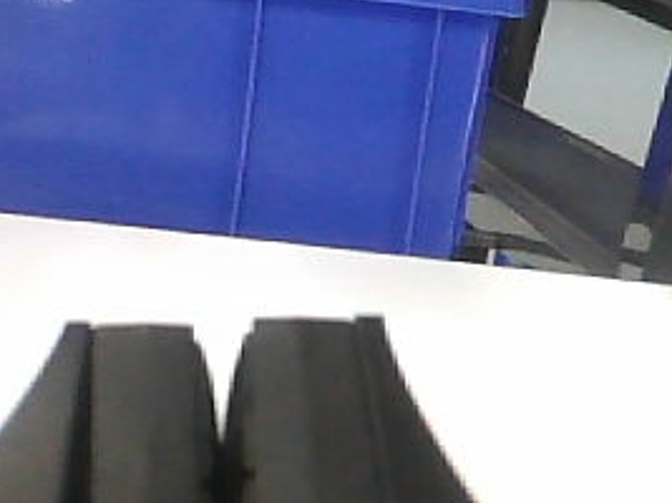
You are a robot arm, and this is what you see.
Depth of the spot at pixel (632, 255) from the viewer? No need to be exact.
I'd say 77 cm.
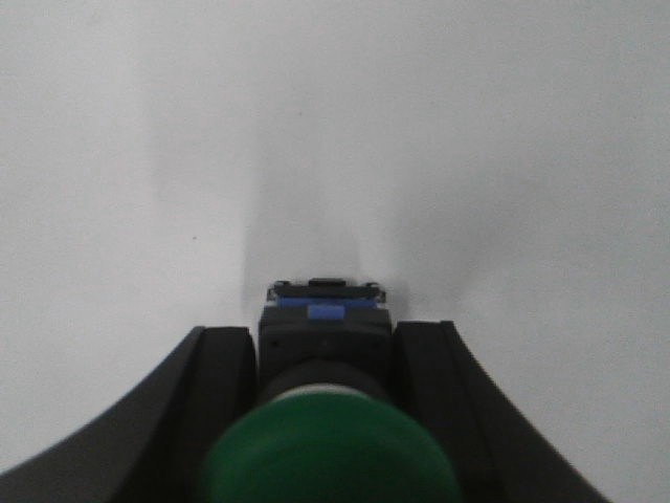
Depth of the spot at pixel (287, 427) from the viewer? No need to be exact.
I'd say 7 cm.
